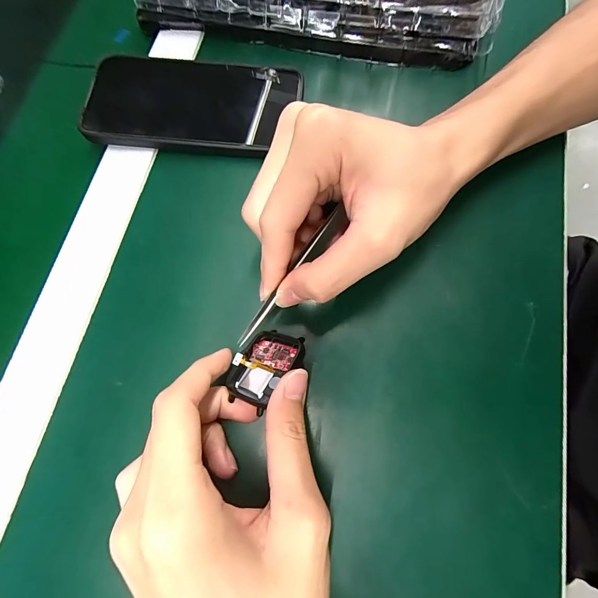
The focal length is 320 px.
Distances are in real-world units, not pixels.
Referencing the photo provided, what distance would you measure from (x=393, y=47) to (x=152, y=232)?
0.240m

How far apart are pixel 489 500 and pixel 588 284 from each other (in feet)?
1.016

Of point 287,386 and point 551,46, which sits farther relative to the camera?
point 551,46

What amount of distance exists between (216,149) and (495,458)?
271mm

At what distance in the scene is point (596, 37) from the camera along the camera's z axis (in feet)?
0.647

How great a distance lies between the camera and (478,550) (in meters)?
0.175

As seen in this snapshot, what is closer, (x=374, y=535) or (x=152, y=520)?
(x=152, y=520)

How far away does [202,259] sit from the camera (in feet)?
0.890

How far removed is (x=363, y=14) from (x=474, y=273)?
8.17 inches

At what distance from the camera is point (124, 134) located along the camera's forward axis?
23.9 centimetres

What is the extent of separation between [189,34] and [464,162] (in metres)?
0.270

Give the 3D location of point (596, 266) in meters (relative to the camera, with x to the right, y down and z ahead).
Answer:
(0.350, -0.038, 0.382)

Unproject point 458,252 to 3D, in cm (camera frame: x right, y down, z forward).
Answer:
(10.8, -3.1, 22.0)

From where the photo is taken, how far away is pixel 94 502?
0.196 meters

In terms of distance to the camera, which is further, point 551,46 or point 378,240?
point 551,46

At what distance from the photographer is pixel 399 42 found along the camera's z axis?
0.253 meters

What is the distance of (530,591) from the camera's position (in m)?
0.168

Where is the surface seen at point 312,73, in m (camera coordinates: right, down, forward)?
(0.011, -0.193, 0.278)

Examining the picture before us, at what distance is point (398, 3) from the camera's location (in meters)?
0.235

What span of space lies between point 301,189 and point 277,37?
20.3 centimetres

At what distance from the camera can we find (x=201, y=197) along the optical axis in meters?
0.255

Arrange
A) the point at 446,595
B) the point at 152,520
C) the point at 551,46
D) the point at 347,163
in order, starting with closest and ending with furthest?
the point at 152,520
the point at 347,163
the point at 446,595
the point at 551,46

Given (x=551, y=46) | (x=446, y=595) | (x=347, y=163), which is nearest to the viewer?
(x=347, y=163)
